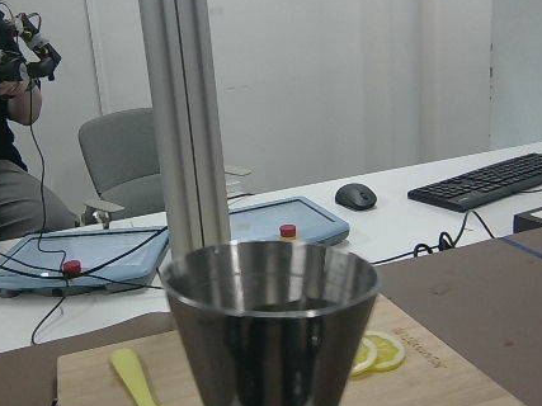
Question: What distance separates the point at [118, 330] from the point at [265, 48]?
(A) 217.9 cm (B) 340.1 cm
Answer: (A)

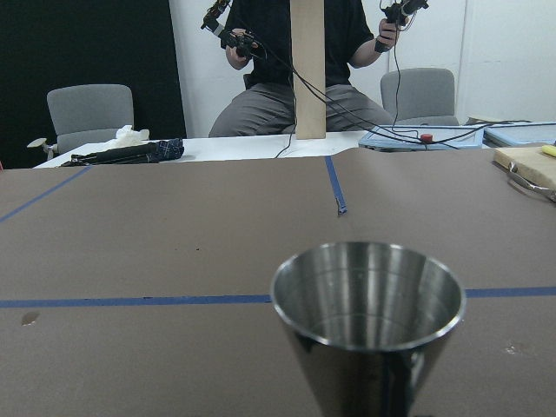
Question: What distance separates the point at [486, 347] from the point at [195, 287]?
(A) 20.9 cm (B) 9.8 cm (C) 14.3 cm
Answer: (A)

